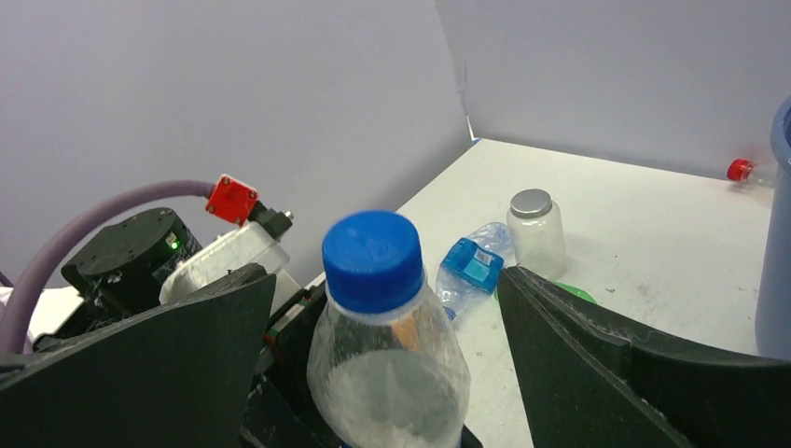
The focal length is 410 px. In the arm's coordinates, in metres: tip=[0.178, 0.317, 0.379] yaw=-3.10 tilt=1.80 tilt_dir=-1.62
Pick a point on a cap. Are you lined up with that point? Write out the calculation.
Cap: pixel (371, 260)
Going straight down, the gripper lands: below the picture
Gap right in the picture ≈ 0.007 m
Gap up in the picture ≈ -0.024 m (measured parallel to the ground, though from here the point appears above the landing spot)
Picture right, in the arm's axes = (cos(yaw), sin(yaw)) = (cos(-3.10), sin(-3.10)) = (-0.999, -0.042)
Picture up, in the arm's axes = (-sin(yaw), cos(yaw)) = (0.042, -0.999)
Move = gap right × picture right + gap up × picture up = 0.007 × (-0.999, -0.042) + (-0.024) × (0.042, -0.999) = (-0.008, 0.024) m
Target = tip + move = (0.178, 0.317) + (-0.008, 0.024) = (0.170, 0.341) m
Length of the move = √((-0.008)² + 0.024²) = 0.025 m
Lined up (within 0.02 m)? 0.025 ≥ 0.02, so no
